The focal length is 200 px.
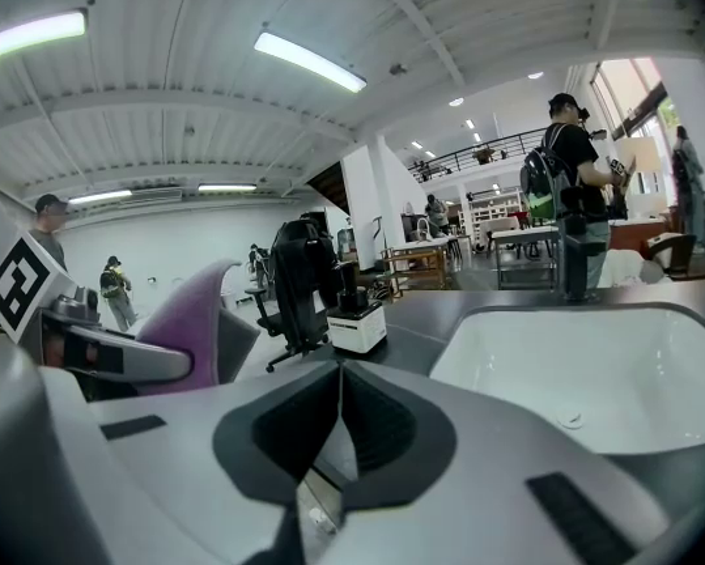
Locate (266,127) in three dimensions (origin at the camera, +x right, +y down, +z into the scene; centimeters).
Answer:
(-125.5, -227.0, 224.2)

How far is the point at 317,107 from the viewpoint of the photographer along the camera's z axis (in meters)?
2.09

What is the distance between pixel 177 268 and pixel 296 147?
362.9 centimetres

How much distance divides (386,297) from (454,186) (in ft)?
12.61

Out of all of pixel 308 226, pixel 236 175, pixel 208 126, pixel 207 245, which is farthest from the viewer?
pixel 207 245

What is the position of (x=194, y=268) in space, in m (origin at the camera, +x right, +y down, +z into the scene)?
(-3.554, -0.253, 3.678)

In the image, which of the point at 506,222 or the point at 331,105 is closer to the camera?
the point at 331,105

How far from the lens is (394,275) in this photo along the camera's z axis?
261.8 centimetres

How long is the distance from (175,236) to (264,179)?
7.795ft

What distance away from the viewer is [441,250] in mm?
2139

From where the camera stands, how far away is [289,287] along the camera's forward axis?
1175mm

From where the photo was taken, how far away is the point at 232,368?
0.17 meters

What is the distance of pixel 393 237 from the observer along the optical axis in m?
2.93

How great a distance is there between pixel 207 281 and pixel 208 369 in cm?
8.2

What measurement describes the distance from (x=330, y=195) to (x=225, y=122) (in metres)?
3.15

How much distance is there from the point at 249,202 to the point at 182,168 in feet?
6.17

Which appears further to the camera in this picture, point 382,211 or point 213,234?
point 213,234

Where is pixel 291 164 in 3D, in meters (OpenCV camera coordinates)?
(-1.302, -2.526, 3.663)

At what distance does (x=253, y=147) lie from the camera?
2.65m

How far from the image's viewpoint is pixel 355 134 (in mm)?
2795

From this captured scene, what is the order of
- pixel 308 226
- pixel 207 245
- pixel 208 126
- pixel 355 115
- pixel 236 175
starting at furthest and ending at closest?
1. pixel 207 245
2. pixel 236 175
3. pixel 355 115
4. pixel 208 126
5. pixel 308 226

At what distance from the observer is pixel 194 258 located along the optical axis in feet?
11.99

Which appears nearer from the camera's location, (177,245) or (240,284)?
(177,245)
